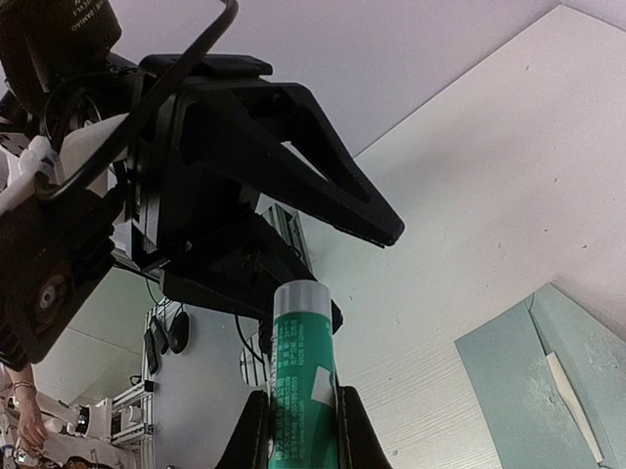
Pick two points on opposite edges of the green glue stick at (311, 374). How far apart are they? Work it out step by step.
Real size ≈ 1.8 cm
Edge pixels: (271, 374), (335, 374)
Apparent size = 335 − 271 = 64 px
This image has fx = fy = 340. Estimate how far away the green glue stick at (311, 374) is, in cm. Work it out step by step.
Distance = focal length × real size ÷ apparent size = 340 × 1.8 ÷ 64 = 9.6 cm
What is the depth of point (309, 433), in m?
0.078
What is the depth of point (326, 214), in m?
0.104
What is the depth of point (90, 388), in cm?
160.2
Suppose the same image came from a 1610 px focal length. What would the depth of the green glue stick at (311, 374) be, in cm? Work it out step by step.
Distance = focal length × real size ÷ apparent size = 1610 × 1.8 ÷ 64 = 45.3 cm
